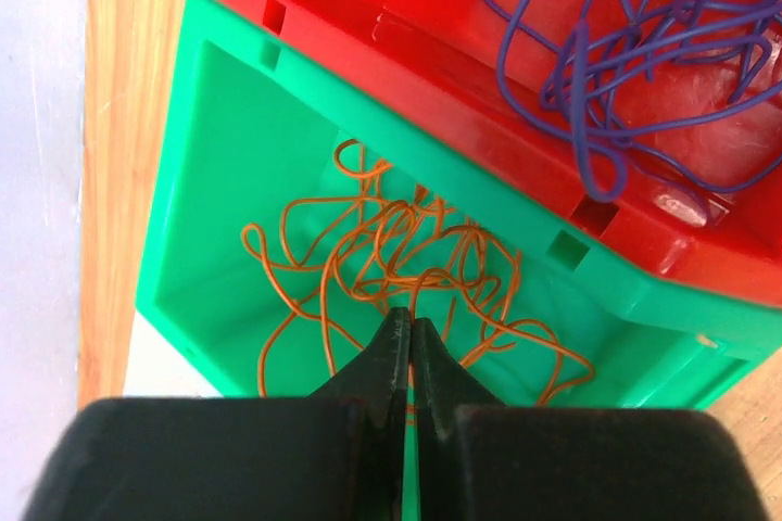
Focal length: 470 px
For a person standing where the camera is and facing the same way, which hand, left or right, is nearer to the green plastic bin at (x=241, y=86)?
left
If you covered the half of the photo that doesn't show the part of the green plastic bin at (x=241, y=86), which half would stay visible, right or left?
left
